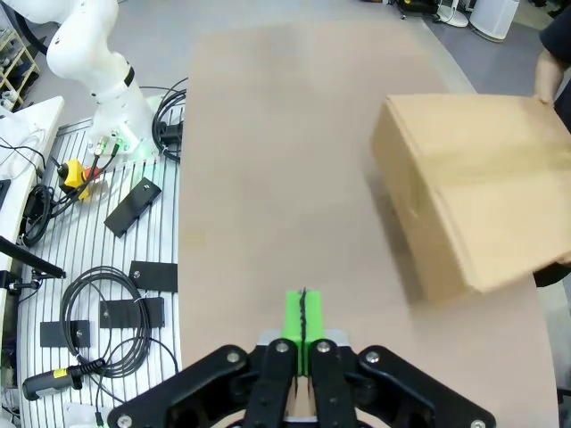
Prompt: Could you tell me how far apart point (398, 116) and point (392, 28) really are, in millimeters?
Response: 559 millimeters.

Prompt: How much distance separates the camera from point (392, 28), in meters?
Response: 0.741 meters.

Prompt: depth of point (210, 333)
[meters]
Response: 0.430 meters.

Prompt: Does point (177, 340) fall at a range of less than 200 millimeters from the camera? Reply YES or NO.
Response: NO.

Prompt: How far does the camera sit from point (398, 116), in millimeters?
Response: 384 millimeters.

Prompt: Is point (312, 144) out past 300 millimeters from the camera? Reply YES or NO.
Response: YES.

